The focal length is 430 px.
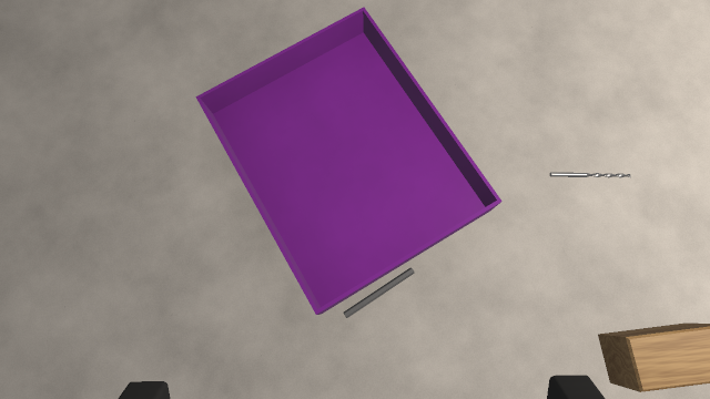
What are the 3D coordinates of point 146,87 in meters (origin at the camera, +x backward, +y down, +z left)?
(-0.369, -0.096, 0.176)

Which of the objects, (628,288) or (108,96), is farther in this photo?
(108,96)

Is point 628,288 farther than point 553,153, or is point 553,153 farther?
point 553,153

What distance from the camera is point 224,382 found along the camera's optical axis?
1.011ft

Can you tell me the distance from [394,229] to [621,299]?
0.560 feet

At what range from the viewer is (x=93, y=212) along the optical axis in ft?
1.125

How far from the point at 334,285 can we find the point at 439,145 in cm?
13.6

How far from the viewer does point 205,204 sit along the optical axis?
1.120 feet

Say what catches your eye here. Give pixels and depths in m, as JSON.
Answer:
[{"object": "tray", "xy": [345, 159], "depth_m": 0.344}, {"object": "block", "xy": [658, 356], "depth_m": 0.269}]

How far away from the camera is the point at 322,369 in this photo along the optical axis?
30.8cm

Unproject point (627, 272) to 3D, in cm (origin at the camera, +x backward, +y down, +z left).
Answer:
(-31.8, 5.3, -19.9)

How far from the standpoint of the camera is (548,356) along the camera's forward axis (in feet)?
1.002

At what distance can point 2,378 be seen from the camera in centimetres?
31.4

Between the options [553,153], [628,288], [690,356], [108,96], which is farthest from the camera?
[108,96]

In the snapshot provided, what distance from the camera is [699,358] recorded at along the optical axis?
0.268 metres

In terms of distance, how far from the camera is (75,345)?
318 mm

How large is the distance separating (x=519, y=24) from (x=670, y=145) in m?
0.154

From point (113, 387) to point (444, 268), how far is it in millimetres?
253
